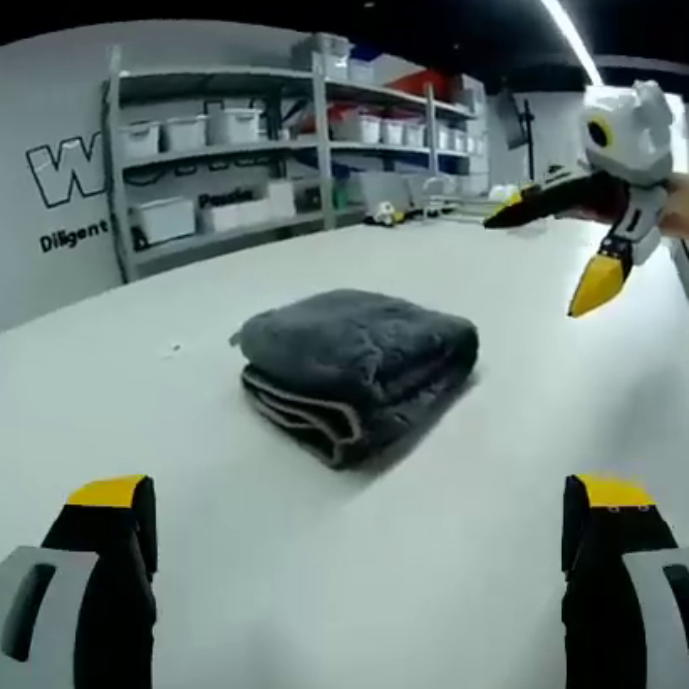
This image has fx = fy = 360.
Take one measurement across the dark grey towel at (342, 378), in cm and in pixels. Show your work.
Physical size ≈ 21.5 cm
Endpoints: (253, 407), (477, 335)
Size in the image = √((477 - 253)² + (407 - 335)²) = 235 px
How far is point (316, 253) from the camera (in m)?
0.96
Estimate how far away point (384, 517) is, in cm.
20.1
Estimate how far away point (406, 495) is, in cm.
21.6
